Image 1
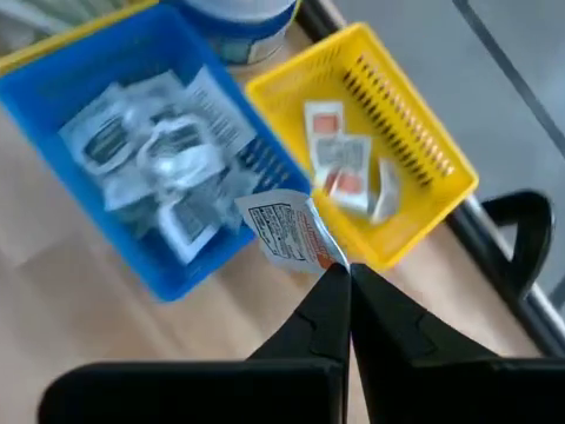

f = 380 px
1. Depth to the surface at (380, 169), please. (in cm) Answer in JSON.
{"answer_cm": 30.5}
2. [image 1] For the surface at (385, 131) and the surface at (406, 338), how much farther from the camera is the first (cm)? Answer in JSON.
{"answer_cm": 25.5}
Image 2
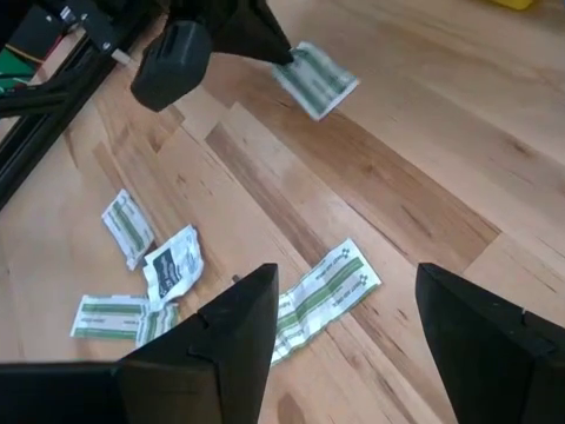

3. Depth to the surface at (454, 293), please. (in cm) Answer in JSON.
{"answer_cm": 7.9}
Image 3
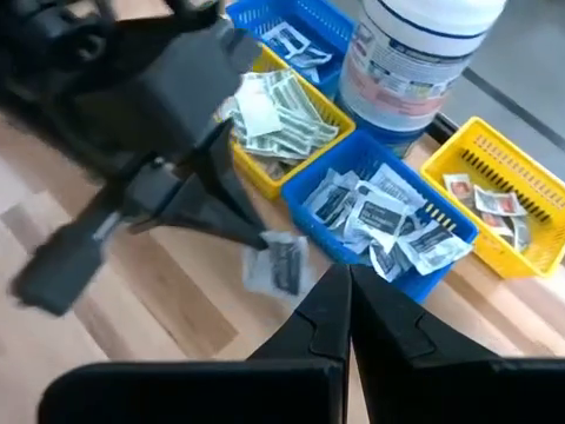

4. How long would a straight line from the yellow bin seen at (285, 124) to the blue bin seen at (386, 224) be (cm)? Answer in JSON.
{"answer_cm": 14.2}
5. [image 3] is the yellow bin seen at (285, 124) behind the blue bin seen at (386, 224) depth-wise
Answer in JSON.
{"answer": true}
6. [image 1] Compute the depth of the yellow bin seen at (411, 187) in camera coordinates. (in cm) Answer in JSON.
{"answer_cm": 31.7}
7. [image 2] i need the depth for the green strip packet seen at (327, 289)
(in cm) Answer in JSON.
{"answer_cm": 22.6}
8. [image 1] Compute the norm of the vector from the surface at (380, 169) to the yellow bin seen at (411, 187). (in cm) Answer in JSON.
{"answer_cm": 3.5}
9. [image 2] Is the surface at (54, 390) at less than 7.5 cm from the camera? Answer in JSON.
{"answer": true}
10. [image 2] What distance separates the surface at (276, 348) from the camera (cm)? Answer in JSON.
{"answer_cm": 23.1}
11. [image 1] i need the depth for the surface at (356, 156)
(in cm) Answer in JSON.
{"answer_cm": 30.8}
